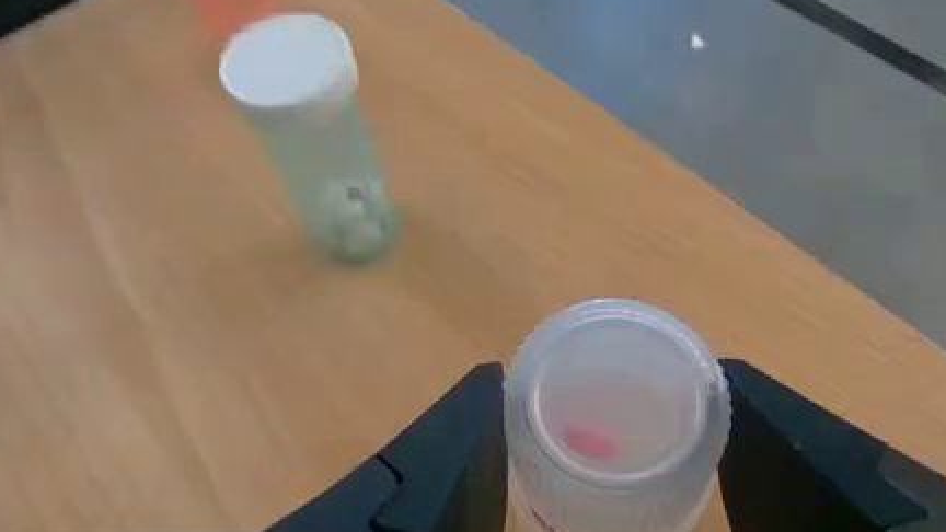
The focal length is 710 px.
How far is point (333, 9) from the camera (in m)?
0.233
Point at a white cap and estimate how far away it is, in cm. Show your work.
Pixel: (287, 68)
Opposite edges: (219, 66), (352, 57)
Size in pixels = √((352 − 219)² + (66 − 57)²) = 133 px
Physical size ≈ 2.6 cm
Distance from the camera = focal length × physical size / size in pixels = 710 × 2.6 / 133 = 13.9 cm
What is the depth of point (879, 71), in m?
1.544
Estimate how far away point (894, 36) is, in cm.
160.5
